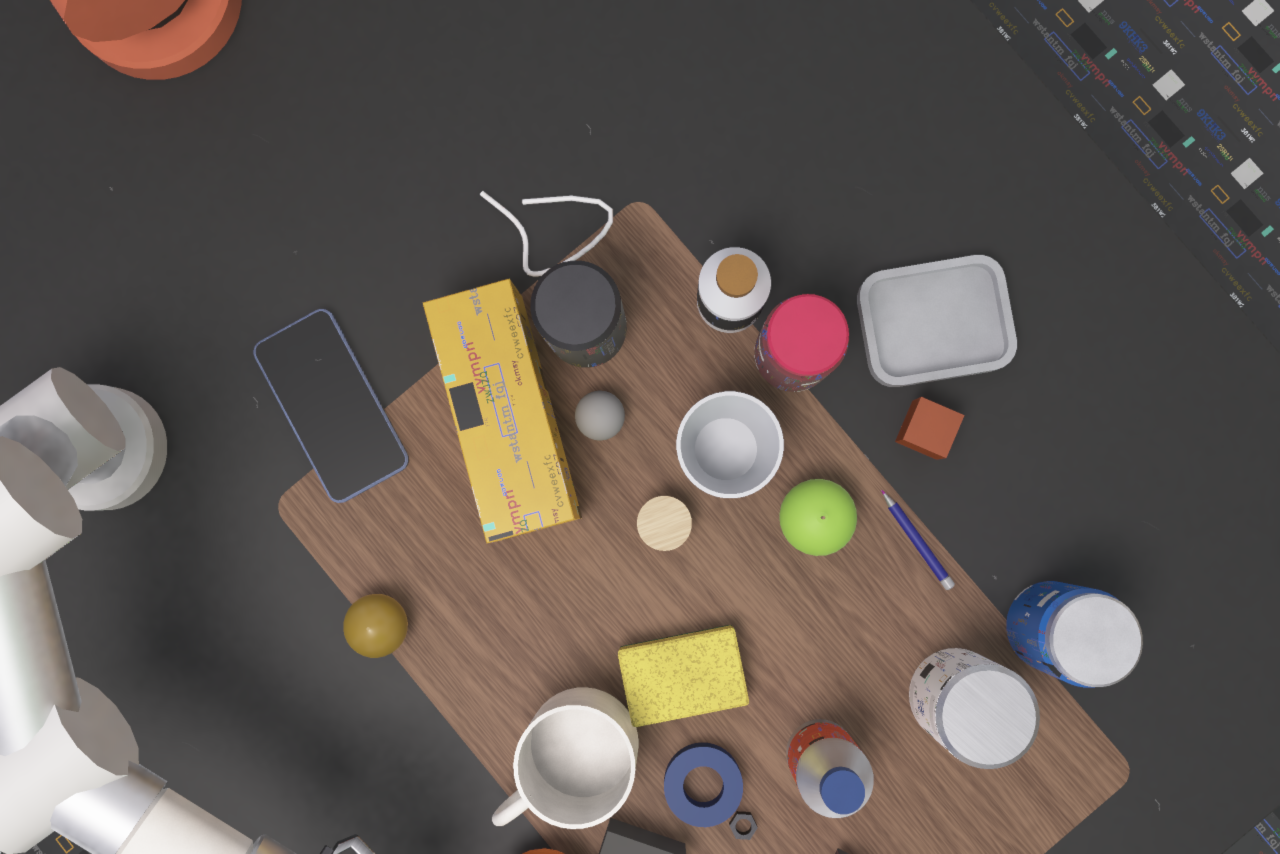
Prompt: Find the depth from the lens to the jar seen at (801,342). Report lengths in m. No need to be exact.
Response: The jar seen at (801,342) sits about 0.91 m away.

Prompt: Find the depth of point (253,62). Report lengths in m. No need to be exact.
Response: Point (253,62) sits about 1.06 m away.

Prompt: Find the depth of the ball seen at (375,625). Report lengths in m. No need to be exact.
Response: The ball seen at (375,625) sits about 0.97 m away.

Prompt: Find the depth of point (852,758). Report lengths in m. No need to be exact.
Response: Point (852,758) sits about 0.90 m away.

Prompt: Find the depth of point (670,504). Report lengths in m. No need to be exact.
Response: Point (670,504) sits about 0.99 m away.

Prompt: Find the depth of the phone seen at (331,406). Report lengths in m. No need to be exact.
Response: The phone seen at (331,406) sits about 1.03 m away.

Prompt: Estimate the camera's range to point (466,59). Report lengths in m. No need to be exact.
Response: The depth is 1.05 m.

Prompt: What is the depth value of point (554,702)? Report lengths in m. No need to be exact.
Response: It's roughly 0.96 m from the lens.

